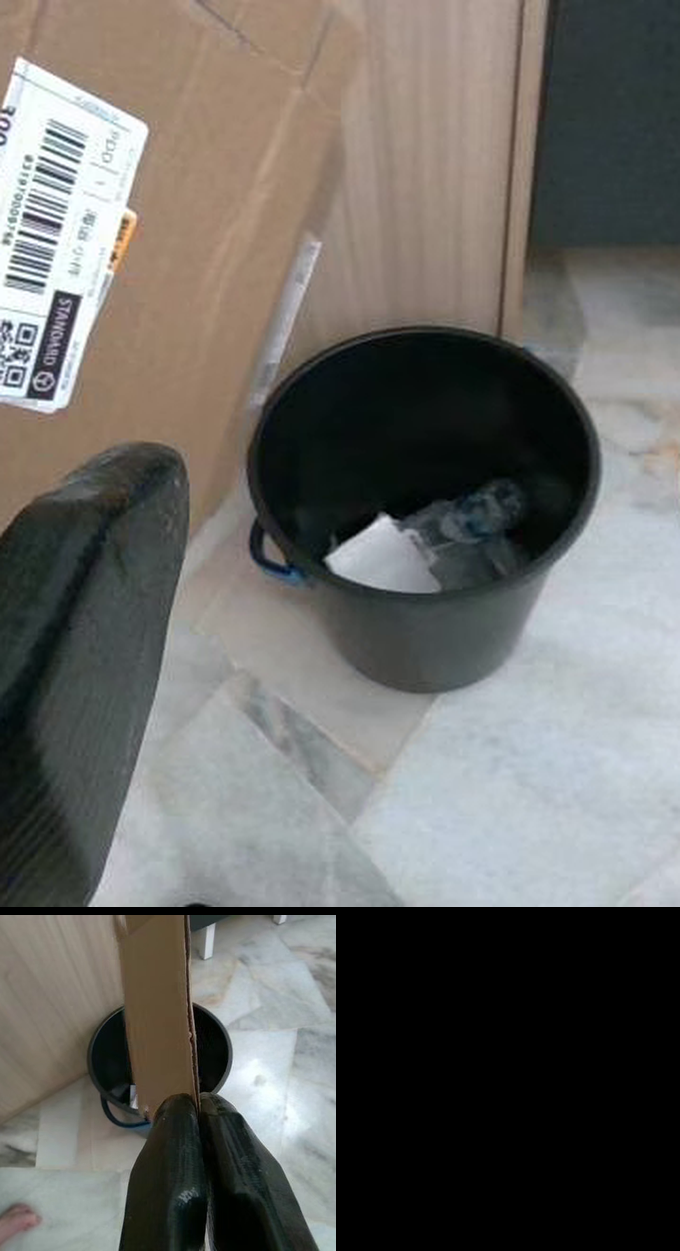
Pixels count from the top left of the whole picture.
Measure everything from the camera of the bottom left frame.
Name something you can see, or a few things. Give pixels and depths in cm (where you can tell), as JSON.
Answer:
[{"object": "flat cardboard sheet", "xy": [156, 1007]}, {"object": "wooden cabinet", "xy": [23, 1007], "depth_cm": 50.8}, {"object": "marble floor", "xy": [309, 1076], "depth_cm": 84.2}]

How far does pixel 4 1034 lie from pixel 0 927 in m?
0.192

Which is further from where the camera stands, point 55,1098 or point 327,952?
point 327,952

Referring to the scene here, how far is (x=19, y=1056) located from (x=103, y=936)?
291mm

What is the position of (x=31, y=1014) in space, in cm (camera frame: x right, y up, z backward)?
(-25.3, 12.7, -52.8)

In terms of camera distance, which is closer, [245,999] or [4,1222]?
[4,1222]

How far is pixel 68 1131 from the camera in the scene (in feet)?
2.558

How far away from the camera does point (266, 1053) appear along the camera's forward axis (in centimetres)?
87.8

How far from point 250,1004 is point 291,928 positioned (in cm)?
45.2

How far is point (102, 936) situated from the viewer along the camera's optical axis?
498mm

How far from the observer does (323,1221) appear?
668 mm

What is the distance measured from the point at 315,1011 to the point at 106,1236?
0.921 m

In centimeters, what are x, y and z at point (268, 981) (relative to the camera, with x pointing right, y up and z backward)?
(35.9, 36.2, -100.6)

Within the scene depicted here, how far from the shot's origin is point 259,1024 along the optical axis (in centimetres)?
92.5

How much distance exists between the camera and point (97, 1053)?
573 millimetres

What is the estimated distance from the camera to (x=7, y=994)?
47.5 centimetres

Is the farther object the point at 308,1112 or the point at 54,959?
the point at 308,1112

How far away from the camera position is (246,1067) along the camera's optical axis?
0.857 metres
